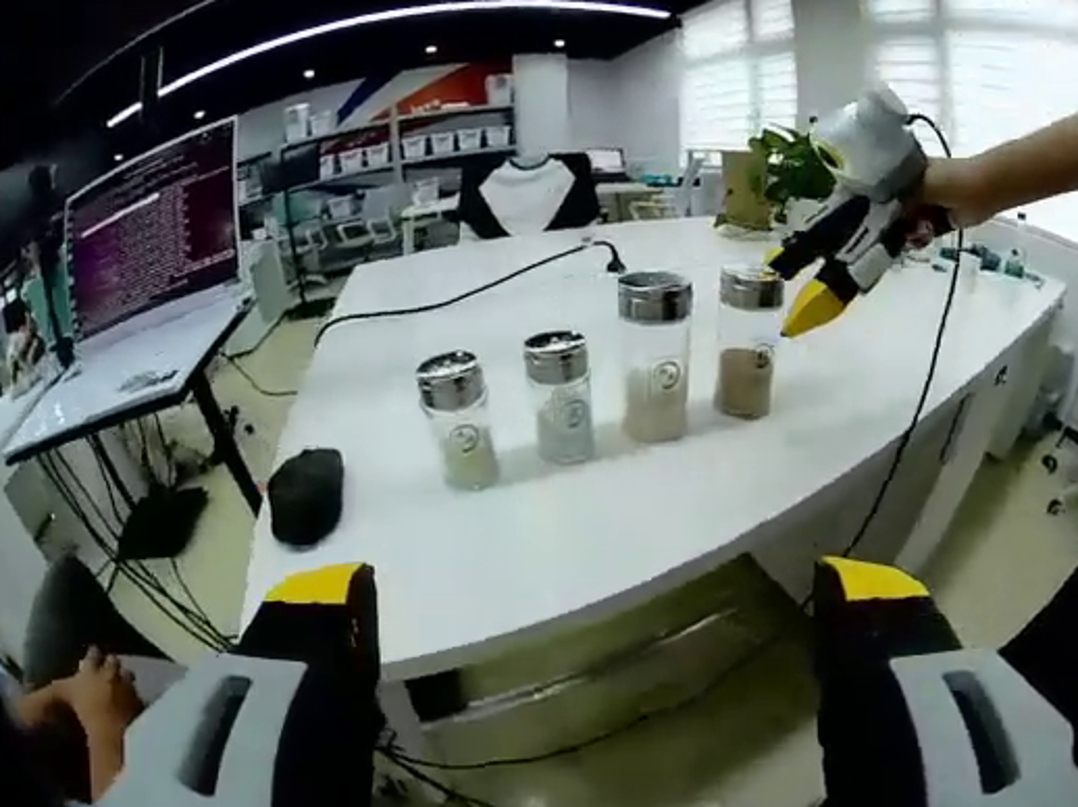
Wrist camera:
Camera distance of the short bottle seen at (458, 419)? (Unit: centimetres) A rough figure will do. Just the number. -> 28
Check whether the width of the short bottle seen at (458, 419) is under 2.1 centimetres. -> nope
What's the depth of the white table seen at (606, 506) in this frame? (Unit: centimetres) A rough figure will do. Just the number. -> 28
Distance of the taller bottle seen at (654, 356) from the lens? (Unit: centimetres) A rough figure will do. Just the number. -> 31
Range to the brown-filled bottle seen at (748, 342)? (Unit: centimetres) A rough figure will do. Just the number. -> 34
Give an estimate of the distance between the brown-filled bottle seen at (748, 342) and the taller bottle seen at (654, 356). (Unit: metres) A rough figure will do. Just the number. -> 0.09
